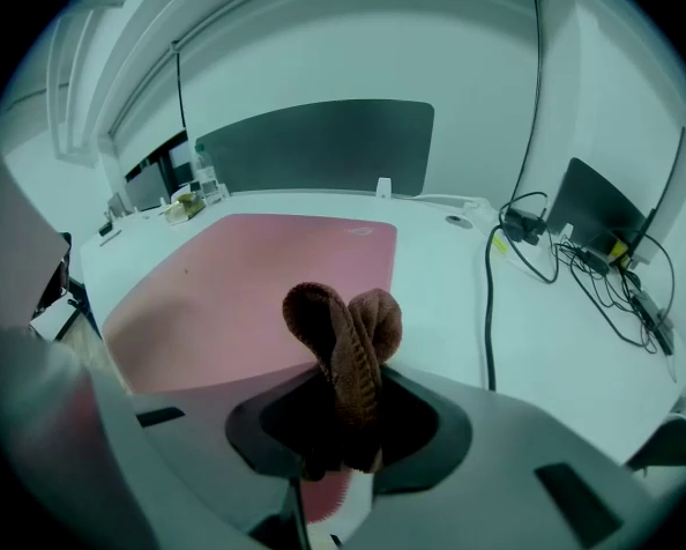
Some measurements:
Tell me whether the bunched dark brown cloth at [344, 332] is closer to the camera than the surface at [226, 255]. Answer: Yep
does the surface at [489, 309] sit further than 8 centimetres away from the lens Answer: Yep
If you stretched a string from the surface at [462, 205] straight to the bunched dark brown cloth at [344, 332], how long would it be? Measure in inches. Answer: Around 20 inches.
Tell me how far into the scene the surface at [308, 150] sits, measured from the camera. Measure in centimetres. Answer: Around 43 centimetres.
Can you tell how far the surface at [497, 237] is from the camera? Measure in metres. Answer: 0.28 metres, roughly.
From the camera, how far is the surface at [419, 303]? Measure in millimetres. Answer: I'd estimate 189 millimetres.
